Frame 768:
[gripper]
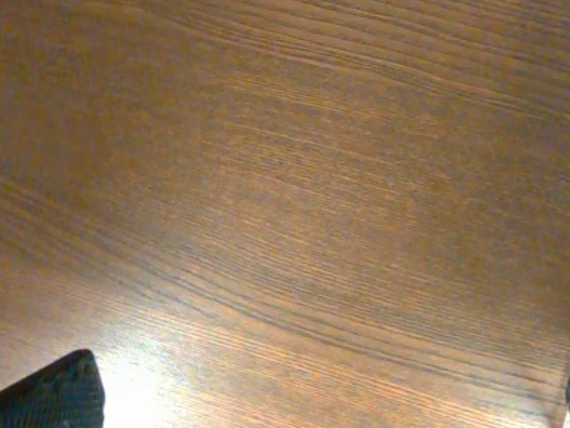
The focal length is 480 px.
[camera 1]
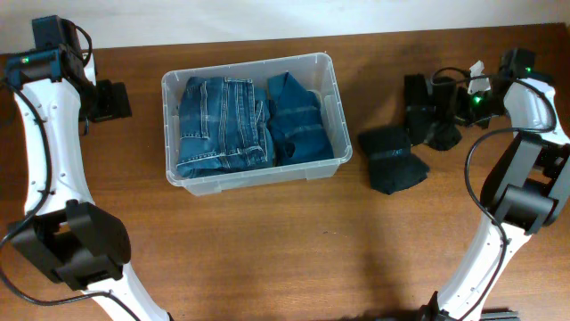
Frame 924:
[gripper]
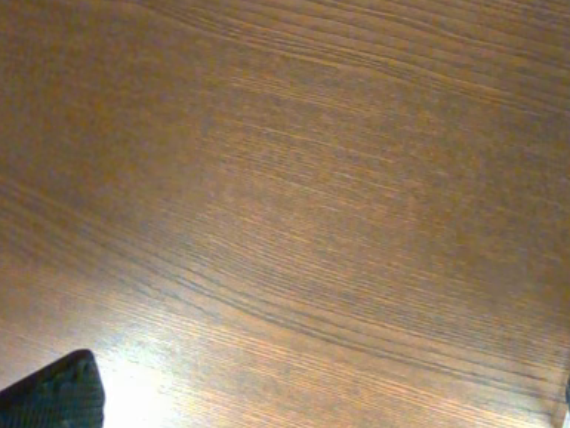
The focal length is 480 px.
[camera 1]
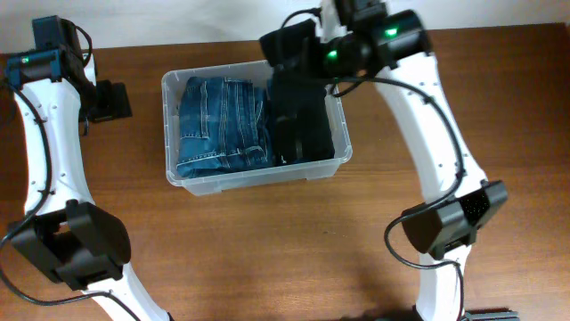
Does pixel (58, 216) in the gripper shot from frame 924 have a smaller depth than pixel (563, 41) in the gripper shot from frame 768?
no
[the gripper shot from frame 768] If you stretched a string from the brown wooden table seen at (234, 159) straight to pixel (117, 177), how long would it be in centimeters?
8 centimetres
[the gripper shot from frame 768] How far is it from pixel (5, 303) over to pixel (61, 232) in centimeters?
7 centimetres
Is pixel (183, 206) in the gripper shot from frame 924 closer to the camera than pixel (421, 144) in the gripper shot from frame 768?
no
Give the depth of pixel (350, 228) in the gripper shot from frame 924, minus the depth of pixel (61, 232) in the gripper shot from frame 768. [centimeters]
-5 centimetres
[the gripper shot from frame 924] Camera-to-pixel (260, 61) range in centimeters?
28 centimetres
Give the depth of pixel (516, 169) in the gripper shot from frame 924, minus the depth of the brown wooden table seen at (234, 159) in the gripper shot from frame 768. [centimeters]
-4 centimetres
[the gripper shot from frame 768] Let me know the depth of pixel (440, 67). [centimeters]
26 centimetres
